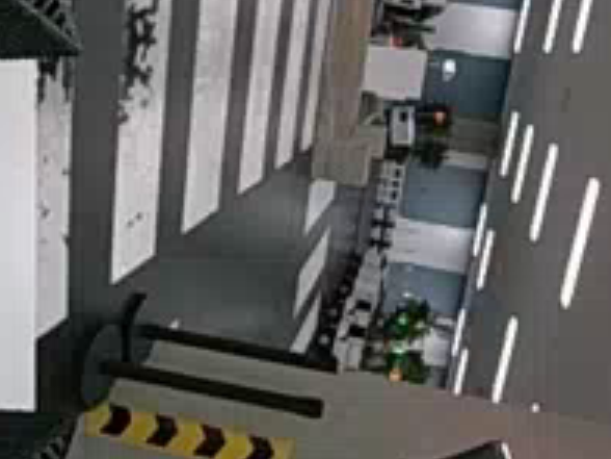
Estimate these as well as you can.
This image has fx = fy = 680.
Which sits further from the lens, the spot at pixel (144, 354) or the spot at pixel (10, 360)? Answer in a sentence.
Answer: I think the spot at pixel (144, 354).
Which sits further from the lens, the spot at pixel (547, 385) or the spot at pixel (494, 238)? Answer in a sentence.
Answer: I think the spot at pixel (494, 238).
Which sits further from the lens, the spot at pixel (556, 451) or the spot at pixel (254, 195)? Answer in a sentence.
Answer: I think the spot at pixel (254, 195).
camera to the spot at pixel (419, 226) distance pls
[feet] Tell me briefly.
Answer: 50 feet, roughly.
